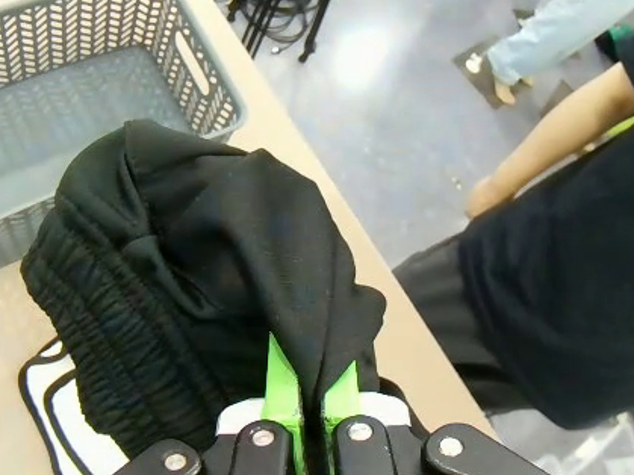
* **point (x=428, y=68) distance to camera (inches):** 83
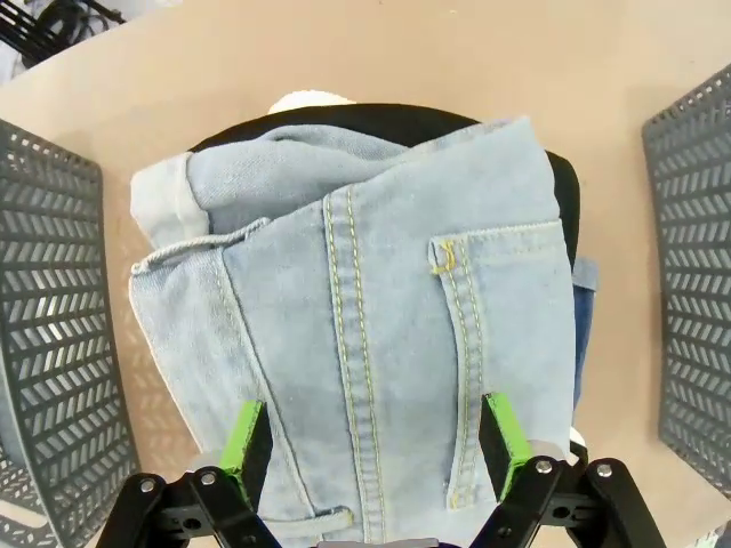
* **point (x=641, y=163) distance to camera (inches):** 11
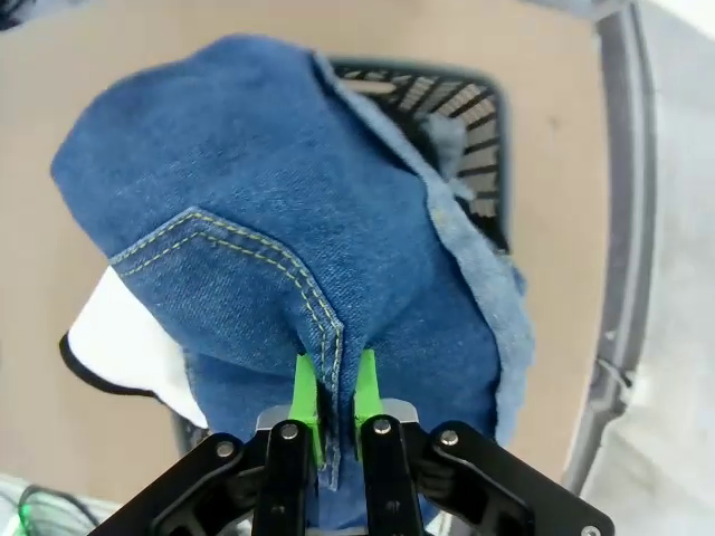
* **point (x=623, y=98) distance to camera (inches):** 50
